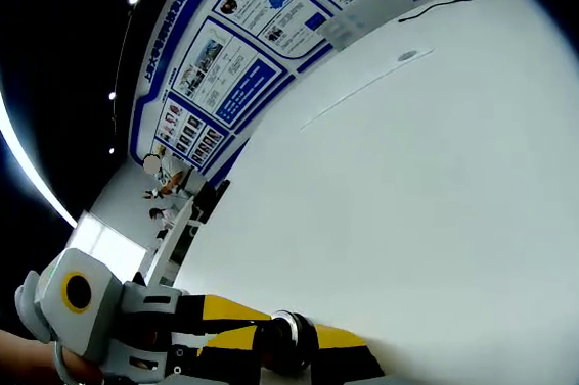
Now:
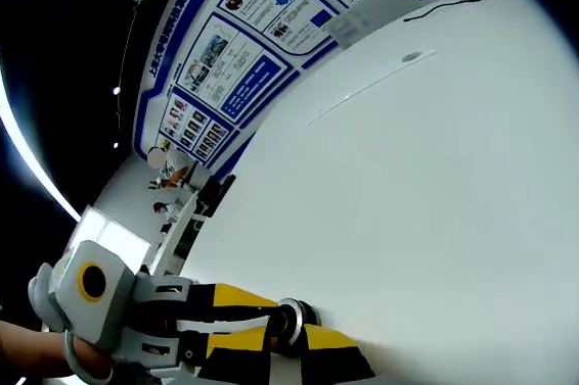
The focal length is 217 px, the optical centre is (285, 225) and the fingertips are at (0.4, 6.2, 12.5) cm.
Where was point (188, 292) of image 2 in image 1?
[177, 304]
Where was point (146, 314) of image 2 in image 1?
[134, 325]
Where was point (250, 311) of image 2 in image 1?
[241, 323]
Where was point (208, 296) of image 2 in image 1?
[197, 308]
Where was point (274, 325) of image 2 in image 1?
[265, 331]
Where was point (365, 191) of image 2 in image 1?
[362, 195]
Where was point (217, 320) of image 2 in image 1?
[207, 332]
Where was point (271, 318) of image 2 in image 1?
[261, 327]
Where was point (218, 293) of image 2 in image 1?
[207, 305]
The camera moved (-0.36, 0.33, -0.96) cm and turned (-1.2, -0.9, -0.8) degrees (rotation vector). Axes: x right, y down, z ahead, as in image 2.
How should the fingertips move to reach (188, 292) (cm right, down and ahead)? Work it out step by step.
Same point in image 1: (177, 304)
Lens distortion: too large to triangulate
Depth ≈ 14.2 cm
Right of the camera ≈ -7.1 cm
Down from the camera ≈ 4.9 cm
Offset = (right, down, depth) - fingertips = (-7.1, 4.9, 14.2) - (0.4, 6.2, 12.5) = (-7.5, -1.3, 1.7) cm
Between the fingers? no
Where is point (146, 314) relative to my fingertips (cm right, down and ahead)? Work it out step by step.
Same point in image 1: (134, 325)
Lens distortion: too large to triangulate
Depth ≈ 13.1 cm
Right of the camera ≈ -10.6 cm
Down from the camera ≈ 6.8 cm
Offset = (right, down, depth) - fingertips = (-10.6, 6.8, 13.1) - (0.4, 6.2, 12.5) = (-11.0, 0.6, 0.6) cm
Between the fingers? no
